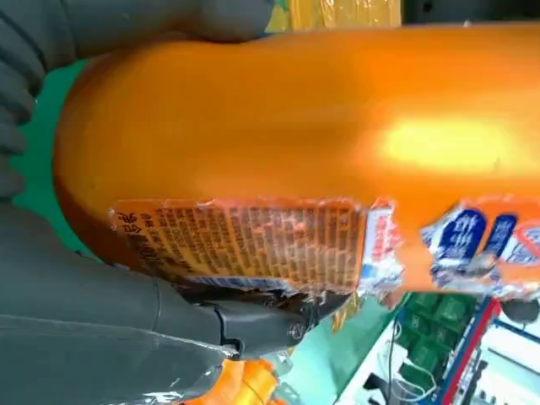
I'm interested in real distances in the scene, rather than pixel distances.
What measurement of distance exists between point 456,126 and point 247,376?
37.0 cm

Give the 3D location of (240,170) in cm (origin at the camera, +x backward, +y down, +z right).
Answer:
(-9.1, -0.8, -0.7)

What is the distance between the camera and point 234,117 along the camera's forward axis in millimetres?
90

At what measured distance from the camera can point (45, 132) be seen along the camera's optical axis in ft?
0.710

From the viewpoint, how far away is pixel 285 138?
0.287ft

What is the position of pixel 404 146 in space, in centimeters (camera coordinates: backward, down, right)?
(-8.3, -1.3, 3.1)

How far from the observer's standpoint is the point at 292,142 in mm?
87

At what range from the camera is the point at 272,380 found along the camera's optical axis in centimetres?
40.0

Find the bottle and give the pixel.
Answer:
(338, 126)

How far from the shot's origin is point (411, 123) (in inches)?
3.24

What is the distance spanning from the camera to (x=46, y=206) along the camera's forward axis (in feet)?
0.750

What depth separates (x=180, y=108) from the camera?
0.304ft
